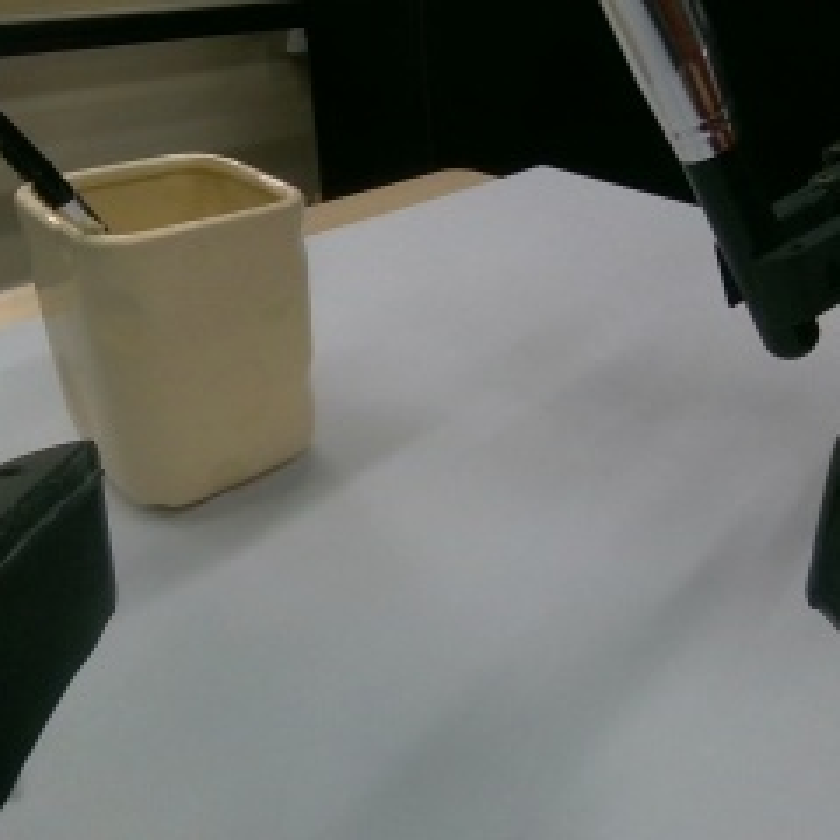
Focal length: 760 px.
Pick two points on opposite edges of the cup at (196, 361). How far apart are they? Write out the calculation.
Actual size: about 13.1 cm
Opposite edges: (147, 158), (227, 488)
Apparent size = sqrt((227 - 147)^2 + (488 - 158)^2) = 340 px
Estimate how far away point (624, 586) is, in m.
0.257
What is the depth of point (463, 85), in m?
1.348
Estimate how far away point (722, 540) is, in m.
0.276
